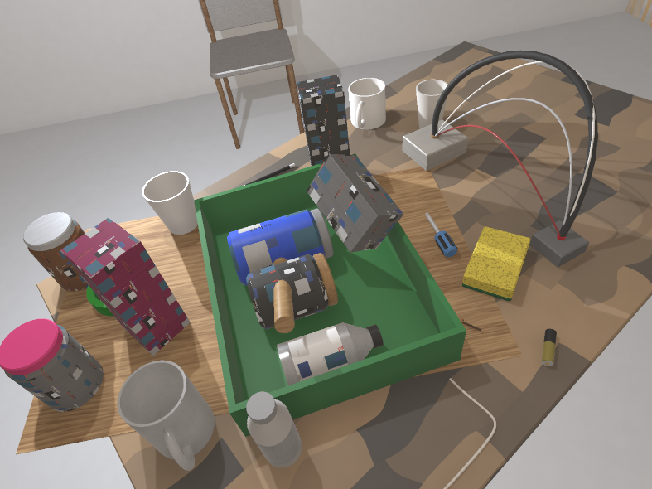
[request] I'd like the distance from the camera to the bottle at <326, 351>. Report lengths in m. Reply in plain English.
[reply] I'd estimate 0.577 m.
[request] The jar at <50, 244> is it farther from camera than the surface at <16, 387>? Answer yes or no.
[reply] no
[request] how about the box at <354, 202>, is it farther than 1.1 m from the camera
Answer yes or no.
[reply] no
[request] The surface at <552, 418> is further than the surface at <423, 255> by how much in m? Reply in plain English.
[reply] I'd say 0.678 m.
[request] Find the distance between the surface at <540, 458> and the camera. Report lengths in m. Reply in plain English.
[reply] The surface at <540, 458> sits about 1.350 m away.
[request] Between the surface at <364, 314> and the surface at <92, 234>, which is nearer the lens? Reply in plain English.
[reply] The nearer one is the surface at <92, 234>.
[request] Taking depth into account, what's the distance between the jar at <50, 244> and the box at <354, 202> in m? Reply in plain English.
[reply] Roughly 0.471 m in a straight line.
